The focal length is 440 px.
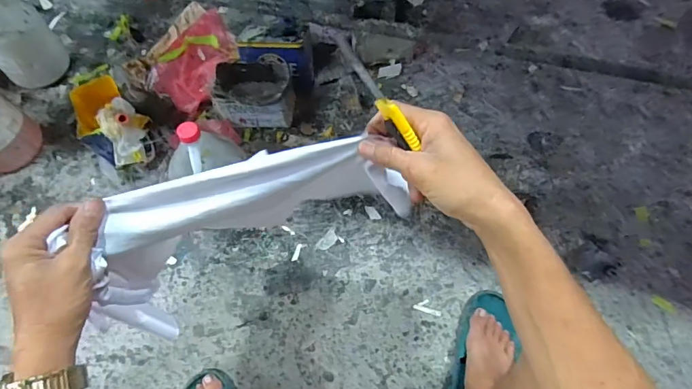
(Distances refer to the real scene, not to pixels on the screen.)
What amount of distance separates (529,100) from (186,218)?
36.82 inches

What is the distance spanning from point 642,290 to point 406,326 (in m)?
0.47

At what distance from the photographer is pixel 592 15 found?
1.20 metres

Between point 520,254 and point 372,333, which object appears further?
point 372,333

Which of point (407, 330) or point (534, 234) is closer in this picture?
point (534, 234)

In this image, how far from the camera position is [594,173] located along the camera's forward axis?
0.99m

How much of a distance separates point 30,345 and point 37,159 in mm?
908

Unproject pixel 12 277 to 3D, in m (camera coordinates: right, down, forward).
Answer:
(-0.249, 0.062, 0.327)

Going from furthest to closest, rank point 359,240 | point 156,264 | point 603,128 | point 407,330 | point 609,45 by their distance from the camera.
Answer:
point 609,45
point 603,128
point 359,240
point 407,330
point 156,264

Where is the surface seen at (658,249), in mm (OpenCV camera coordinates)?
(641, 114, 899)

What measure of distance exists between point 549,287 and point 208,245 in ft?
2.54

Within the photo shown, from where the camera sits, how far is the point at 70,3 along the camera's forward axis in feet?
4.26

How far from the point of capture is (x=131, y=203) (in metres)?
0.39

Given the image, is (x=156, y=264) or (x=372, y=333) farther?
(x=372, y=333)

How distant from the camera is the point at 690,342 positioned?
32.09 inches

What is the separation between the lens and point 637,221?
930 millimetres

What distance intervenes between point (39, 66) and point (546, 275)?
1225 mm

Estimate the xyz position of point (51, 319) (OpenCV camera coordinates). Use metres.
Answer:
(-0.225, 0.095, 0.335)

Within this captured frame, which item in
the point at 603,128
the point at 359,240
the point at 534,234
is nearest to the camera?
the point at 534,234

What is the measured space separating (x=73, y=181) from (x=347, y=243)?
0.67m

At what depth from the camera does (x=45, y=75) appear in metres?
1.08

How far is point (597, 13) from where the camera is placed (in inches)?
47.00

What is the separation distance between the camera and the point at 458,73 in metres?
1.13
